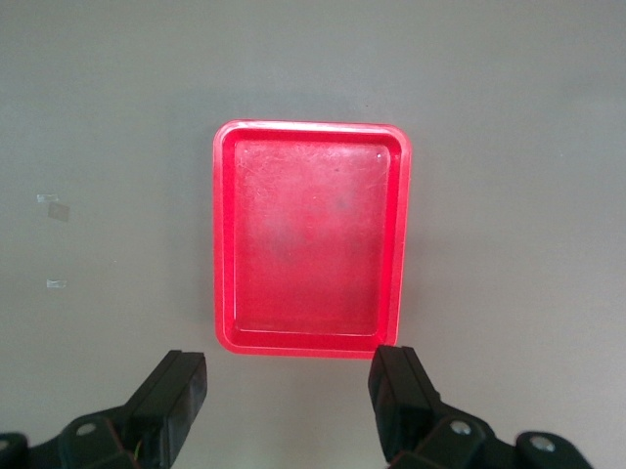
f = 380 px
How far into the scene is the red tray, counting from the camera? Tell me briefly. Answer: Somewhere near 54 cm.
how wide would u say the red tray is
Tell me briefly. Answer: Around 26 cm across.
